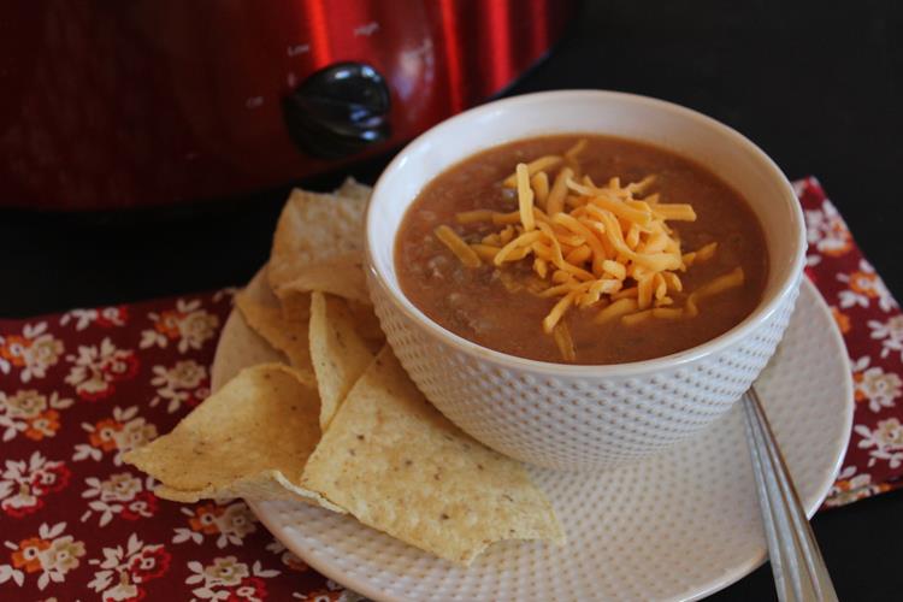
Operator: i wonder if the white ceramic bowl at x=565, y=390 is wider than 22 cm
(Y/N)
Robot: N
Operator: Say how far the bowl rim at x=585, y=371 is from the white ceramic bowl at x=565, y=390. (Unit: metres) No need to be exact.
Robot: Just about 0.01 m.
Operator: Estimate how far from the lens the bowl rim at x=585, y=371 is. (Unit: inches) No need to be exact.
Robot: 18 in from the camera.
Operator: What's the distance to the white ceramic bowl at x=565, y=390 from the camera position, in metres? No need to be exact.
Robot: Depth: 0.46 m.
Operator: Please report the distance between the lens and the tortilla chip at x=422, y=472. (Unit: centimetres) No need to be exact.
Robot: It's about 50 cm away.
